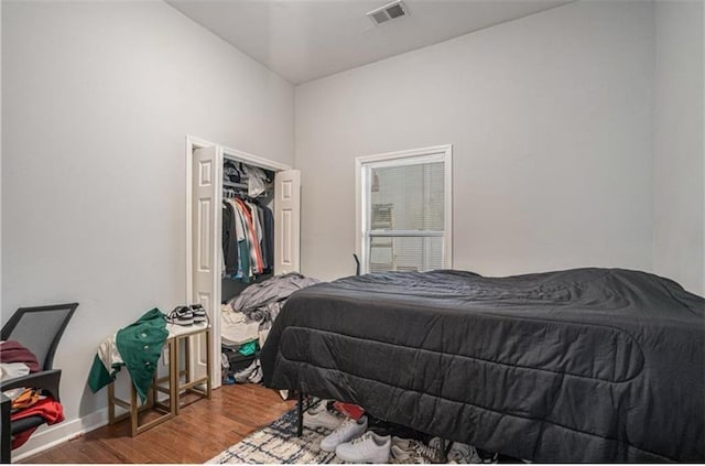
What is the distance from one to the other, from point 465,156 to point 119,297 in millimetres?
2972

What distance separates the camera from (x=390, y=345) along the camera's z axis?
4.92 ft

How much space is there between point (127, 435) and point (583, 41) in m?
4.21

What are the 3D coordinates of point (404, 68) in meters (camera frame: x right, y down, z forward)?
(0.53, -1.66, 3.25)

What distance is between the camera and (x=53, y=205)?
1898 mm

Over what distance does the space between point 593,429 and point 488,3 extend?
292cm

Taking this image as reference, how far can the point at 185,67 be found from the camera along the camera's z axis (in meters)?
2.67

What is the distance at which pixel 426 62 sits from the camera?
3.14 metres

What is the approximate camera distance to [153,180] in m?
2.44

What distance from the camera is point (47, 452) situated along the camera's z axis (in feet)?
5.93

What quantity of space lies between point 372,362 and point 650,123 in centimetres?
256

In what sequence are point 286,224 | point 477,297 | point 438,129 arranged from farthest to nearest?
point 286,224
point 438,129
point 477,297

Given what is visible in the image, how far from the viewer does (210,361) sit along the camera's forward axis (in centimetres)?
259

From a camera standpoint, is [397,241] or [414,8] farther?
[397,241]

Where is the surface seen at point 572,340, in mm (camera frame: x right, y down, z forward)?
(795, 391, 1166)

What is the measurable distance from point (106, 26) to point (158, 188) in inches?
43.1

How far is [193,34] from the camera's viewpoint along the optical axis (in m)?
2.73

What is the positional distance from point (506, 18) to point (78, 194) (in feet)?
11.4

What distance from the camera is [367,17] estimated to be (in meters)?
2.72

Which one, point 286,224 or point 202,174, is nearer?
point 202,174

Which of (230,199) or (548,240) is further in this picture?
(230,199)

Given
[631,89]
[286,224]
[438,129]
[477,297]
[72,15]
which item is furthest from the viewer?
[286,224]

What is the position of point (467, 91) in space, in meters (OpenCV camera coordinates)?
(1.05, -1.29, 2.94)
